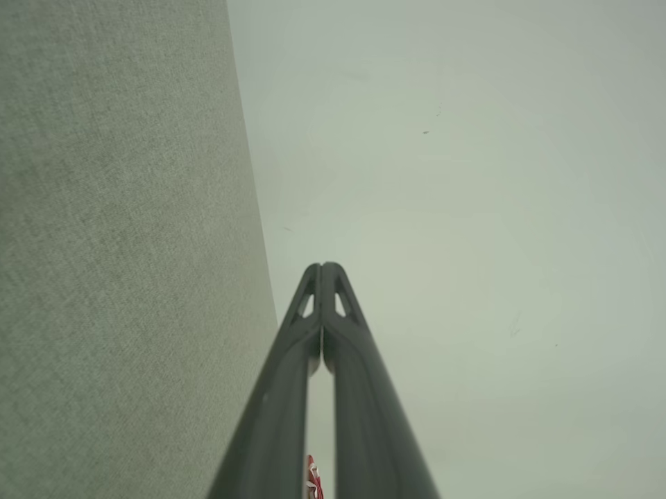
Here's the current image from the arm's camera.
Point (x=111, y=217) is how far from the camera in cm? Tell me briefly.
About 18.6cm.

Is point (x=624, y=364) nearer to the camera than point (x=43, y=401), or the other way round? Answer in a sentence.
It looks like point (x=43, y=401) is nearer.

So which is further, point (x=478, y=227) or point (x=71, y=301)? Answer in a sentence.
Point (x=478, y=227) lies farther out.

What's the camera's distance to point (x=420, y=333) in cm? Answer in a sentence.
The depth is 66.7cm.

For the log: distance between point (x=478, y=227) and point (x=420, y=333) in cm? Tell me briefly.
roughly 23.3cm

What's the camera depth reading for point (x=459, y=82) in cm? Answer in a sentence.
I'd say 51.4cm.

